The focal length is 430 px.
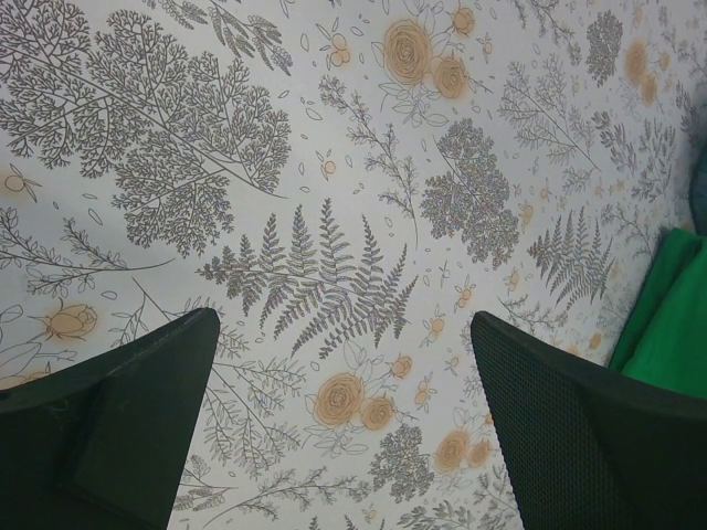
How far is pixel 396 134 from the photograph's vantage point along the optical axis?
0.285m

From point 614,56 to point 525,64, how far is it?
0.429 ft

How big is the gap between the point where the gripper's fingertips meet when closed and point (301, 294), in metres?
0.124

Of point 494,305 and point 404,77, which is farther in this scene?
point 494,305

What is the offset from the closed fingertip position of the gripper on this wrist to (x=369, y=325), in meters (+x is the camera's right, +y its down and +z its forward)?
(0.019, 0.021, 0.155)

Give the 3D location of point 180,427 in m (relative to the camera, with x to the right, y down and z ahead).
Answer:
(-0.046, 0.044, 0.119)

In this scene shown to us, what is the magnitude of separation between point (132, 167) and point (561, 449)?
208 mm

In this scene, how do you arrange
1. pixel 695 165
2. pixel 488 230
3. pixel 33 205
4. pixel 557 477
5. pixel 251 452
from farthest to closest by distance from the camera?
pixel 695 165 > pixel 488 230 > pixel 251 452 > pixel 33 205 > pixel 557 477

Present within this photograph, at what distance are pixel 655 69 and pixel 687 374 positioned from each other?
0.329 metres

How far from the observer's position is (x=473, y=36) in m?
0.303

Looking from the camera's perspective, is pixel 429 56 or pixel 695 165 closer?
pixel 429 56

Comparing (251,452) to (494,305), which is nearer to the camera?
(251,452)

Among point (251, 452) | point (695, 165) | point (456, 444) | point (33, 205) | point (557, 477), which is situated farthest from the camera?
point (695, 165)

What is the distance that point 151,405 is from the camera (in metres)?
0.102

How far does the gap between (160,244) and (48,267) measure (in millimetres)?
50

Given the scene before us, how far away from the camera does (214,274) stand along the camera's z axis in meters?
0.239

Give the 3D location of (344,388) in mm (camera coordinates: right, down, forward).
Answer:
(0, 84, 304)

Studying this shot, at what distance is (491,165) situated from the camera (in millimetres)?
338

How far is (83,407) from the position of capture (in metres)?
0.076

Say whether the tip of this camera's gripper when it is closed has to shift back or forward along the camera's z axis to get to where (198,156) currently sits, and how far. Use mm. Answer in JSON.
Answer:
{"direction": "forward", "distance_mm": 73}

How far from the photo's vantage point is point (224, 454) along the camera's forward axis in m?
0.265

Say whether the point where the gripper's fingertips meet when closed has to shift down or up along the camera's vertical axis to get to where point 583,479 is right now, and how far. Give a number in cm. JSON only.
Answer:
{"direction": "down", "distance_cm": 2.1}

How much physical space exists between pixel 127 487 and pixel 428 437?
0.310 m

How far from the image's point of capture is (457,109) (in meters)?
0.309

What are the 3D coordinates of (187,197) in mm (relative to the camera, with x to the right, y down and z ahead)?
(-82, -37, 224)

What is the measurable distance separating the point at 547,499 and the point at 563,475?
11 millimetres

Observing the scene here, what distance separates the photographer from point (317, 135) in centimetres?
25.5
